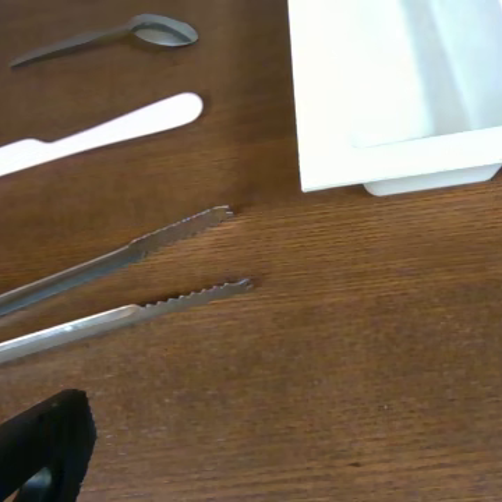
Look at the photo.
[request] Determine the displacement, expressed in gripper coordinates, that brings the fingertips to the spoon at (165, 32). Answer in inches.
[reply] 3.6 inches to the left, 2.8 inches up, 9.8 inches forward.
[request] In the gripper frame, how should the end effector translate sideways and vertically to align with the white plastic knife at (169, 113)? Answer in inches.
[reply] 3.1 inches to the left, 1.2 inches up.
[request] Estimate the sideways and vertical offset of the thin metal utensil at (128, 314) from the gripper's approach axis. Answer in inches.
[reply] 3.2 inches to the left, 1.7 inches down.
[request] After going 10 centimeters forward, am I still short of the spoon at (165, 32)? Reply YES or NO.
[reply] YES.
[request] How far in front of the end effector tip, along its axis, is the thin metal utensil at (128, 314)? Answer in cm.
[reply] 9.9 centimeters.
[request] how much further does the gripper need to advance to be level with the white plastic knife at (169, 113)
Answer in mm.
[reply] 193 millimeters.
